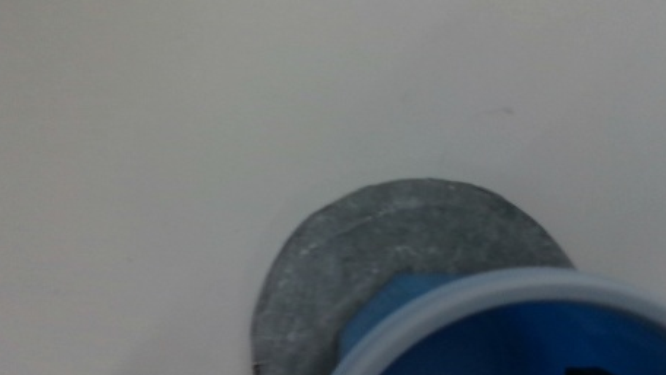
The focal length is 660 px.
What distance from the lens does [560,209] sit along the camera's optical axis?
0.173 m

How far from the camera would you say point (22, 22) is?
0.162 metres

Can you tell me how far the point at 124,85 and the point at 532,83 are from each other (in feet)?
0.338

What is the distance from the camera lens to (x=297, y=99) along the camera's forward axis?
0.549 ft

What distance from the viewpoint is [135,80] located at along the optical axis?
0.538 ft

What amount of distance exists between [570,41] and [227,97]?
0.088 metres

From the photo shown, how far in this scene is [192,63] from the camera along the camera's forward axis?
0.165 meters

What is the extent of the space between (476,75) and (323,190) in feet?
0.160

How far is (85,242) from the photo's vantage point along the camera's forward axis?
16.6 cm

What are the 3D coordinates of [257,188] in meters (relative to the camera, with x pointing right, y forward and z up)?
(-0.019, 0.168, 0.000)

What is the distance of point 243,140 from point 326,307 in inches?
1.87

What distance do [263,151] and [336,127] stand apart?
0.020 metres

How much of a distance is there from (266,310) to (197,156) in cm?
4.2

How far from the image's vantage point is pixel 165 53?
0.538 feet

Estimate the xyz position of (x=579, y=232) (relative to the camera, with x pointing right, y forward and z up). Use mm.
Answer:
(64, 174, -12)

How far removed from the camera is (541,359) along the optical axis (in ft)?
0.562

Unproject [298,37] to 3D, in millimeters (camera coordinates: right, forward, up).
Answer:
(-9, 166, 38)

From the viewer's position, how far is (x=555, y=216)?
0.173m
